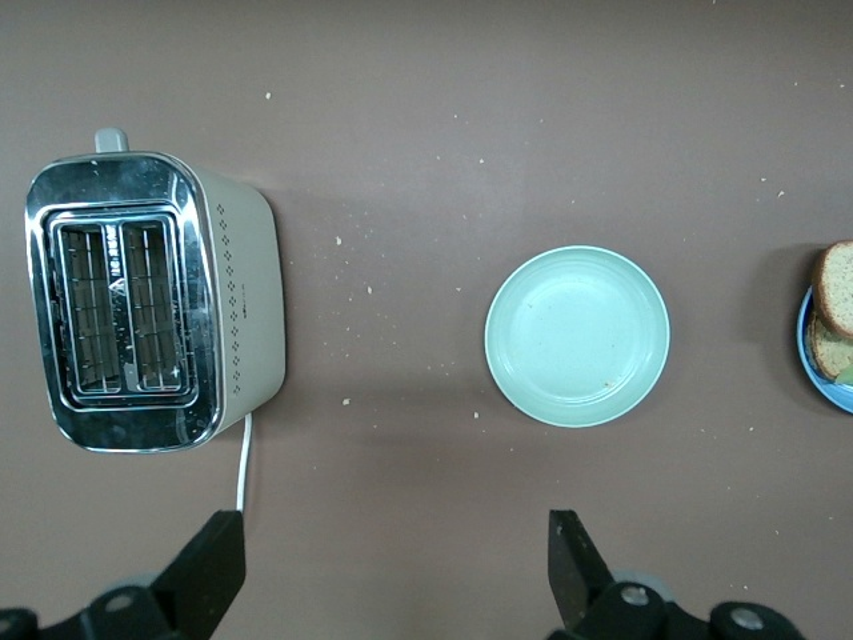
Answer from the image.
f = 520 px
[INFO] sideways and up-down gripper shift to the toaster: Left: 23.7 cm and up: 10.1 cm.
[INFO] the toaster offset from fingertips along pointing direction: 30.0 cm.
